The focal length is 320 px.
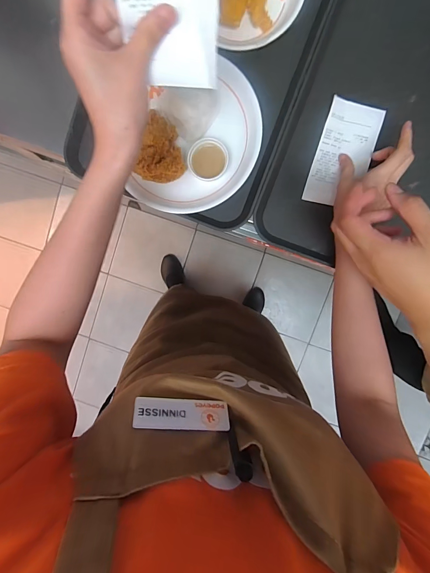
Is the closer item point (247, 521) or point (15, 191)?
point (247, 521)

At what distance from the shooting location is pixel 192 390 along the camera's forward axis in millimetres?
263

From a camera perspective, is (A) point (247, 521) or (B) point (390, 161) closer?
(A) point (247, 521)

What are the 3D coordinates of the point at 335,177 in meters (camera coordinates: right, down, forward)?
(0.178, -0.161, 0.474)

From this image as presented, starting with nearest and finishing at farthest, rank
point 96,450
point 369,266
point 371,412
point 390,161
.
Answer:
point 96,450 → point 369,266 → point 371,412 → point 390,161

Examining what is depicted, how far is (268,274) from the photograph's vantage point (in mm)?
1360

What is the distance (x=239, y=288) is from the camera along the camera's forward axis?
1495 mm

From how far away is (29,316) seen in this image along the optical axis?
325 mm

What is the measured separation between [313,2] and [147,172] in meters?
0.347

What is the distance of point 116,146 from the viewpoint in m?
0.273

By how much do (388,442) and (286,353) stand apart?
0.415m

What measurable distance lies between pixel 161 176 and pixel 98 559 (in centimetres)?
42.7

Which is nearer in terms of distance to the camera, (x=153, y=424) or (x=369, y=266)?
(x=153, y=424)

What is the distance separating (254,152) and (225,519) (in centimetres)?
42.4

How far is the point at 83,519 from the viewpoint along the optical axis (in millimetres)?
184

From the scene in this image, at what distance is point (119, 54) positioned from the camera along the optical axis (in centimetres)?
24.5

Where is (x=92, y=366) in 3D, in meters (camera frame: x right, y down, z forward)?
(-0.532, 0.348, 1.394)

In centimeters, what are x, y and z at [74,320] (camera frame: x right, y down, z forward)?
(-15.3, 3.7, 34.9)

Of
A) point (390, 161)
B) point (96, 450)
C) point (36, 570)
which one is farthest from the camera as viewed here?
point (390, 161)

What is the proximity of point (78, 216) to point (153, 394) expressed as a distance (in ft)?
0.571

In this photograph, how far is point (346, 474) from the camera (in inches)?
9.45

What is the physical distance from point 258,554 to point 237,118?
479 millimetres

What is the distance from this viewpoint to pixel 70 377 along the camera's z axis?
1407 mm
